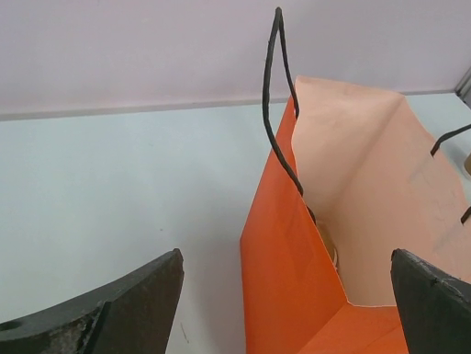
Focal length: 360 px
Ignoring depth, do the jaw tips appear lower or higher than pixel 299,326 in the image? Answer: Higher
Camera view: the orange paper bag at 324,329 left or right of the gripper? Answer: Right
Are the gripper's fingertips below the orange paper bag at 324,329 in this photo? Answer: No
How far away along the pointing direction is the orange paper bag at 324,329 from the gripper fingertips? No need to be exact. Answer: Roughly 6 millimetres
